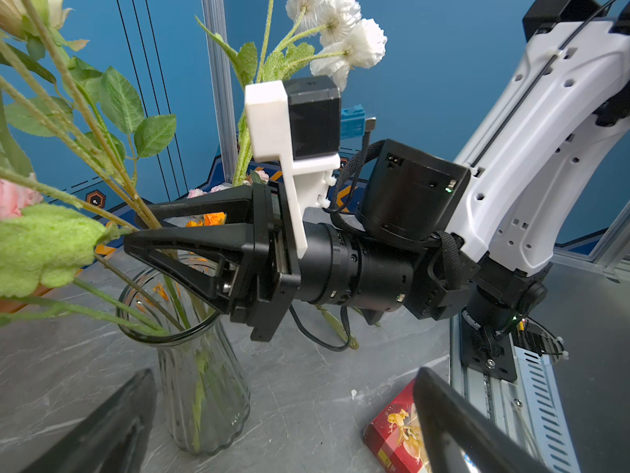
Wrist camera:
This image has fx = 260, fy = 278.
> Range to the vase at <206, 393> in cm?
approximately 27.8 cm
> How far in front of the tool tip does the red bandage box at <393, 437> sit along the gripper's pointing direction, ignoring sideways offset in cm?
approximately 10.5 cm
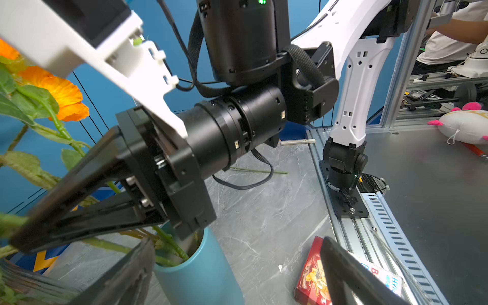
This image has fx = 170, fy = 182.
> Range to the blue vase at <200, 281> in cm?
approximately 19.1 cm
